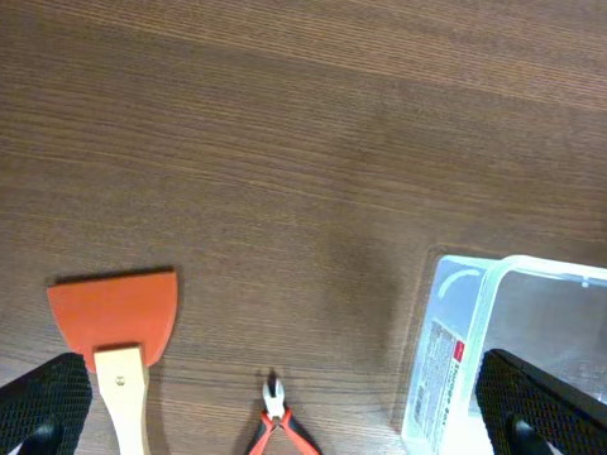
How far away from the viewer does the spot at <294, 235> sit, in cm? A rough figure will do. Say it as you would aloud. Thirty-three centimetres.
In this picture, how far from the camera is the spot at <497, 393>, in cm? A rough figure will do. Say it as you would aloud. Nine centimetres.
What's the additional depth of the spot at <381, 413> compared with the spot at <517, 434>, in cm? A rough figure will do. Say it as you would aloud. Twenty-six centimetres.
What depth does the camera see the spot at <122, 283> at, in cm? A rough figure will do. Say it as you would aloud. Thirty-one centimetres.
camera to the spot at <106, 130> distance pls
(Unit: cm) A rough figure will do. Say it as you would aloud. Thirty-one centimetres.
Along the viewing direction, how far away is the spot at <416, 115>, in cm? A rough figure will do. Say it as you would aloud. Thirty-three centimetres.
